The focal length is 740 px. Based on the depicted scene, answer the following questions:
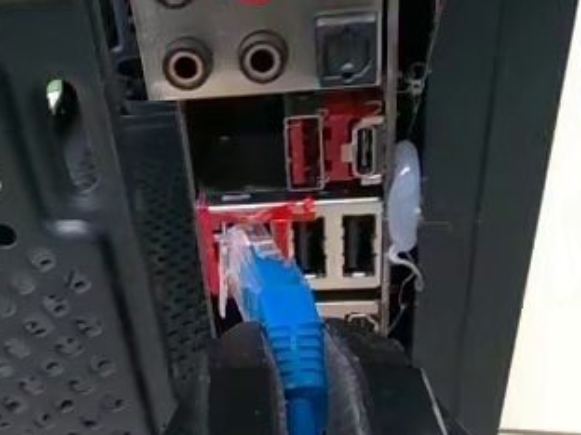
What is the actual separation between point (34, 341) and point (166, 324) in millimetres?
26

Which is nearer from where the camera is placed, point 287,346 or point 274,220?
point 287,346

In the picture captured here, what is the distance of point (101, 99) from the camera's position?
4.46 inches

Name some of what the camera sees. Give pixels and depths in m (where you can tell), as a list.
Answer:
- red-rimmed port (259, 229): 0.130 m
- blue cable (297, 374)

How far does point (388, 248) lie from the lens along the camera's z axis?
13.5cm

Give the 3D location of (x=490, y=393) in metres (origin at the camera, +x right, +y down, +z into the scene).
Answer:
(0.041, 0.036, 0.152)

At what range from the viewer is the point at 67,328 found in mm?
137

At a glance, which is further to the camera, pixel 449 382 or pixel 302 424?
pixel 449 382

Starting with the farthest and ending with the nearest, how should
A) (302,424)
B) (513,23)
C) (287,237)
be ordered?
(287,237), (513,23), (302,424)

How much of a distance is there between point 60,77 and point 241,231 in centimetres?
3.9

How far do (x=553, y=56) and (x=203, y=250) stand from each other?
64 millimetres

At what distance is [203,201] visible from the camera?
0.426 ft

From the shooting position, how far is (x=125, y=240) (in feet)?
0.419

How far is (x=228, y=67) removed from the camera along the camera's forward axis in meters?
0.115

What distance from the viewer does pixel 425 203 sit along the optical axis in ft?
0.416

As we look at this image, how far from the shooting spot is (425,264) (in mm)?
134

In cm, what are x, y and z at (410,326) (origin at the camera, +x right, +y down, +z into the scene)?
(2.3, 2.1, 14.5)
